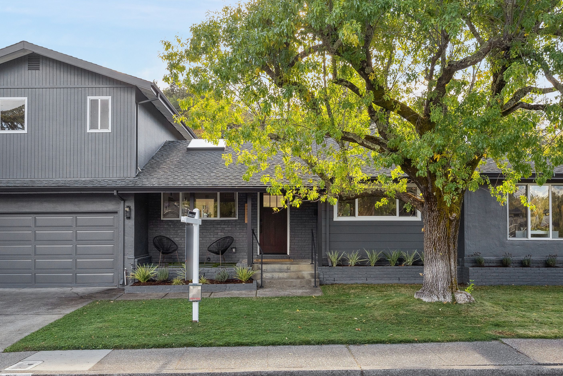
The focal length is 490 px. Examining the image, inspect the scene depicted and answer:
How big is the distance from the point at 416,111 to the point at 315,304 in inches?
176

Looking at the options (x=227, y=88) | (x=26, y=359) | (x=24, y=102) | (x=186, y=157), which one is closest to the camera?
(x=26, y=359)

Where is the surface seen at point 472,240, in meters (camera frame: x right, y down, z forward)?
(5.33, 1.45, 13.95)

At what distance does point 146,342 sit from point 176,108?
13669mm

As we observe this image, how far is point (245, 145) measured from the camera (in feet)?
56.0

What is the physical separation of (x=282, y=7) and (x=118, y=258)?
8396 mm

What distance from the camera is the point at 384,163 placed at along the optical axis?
8463 millimetres

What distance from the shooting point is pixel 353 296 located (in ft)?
37.2

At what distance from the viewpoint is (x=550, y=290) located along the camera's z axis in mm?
12581

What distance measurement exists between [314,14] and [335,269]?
763 cm

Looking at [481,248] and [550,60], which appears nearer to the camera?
[550,60]

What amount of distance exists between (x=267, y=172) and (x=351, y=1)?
735 centimetres

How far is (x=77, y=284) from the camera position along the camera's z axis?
13.2 meters

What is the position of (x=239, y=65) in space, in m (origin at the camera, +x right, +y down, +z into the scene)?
(-0.72, -2.09, 8.34)

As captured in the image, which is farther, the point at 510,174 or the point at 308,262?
the point at 308,262

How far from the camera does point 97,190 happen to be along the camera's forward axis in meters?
12.7

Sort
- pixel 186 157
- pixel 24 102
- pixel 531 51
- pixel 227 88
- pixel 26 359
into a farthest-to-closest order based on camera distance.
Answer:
1. pixel 186 157
2. pixel 24 102
3. pixel 227 88
4. pixel 531 51
5. pixel 26 359

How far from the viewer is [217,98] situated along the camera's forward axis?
9.12 m

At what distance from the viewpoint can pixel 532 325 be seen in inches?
329

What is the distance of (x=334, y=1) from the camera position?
767 cm

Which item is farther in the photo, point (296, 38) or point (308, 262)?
point (308, 262)

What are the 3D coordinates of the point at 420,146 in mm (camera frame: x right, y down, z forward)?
(2233, -667, 7989)

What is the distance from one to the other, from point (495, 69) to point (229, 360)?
644cm
